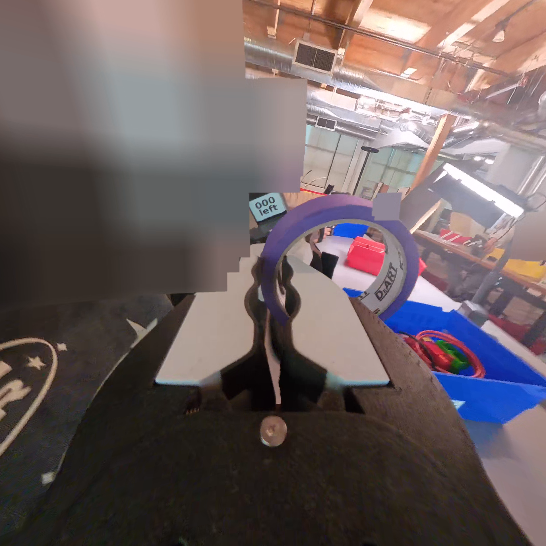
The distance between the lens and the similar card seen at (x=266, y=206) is 27.3 centimetres.
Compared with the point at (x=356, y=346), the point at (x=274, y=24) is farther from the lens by 358.7 centimetres.
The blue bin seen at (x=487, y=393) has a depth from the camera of 33.5 centimetres.
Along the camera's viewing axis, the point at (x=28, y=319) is 18.7 centimetres out.
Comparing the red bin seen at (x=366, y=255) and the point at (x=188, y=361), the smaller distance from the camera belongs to the point at (x=188, y=361).
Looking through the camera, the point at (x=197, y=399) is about 6.2 centimetres away.
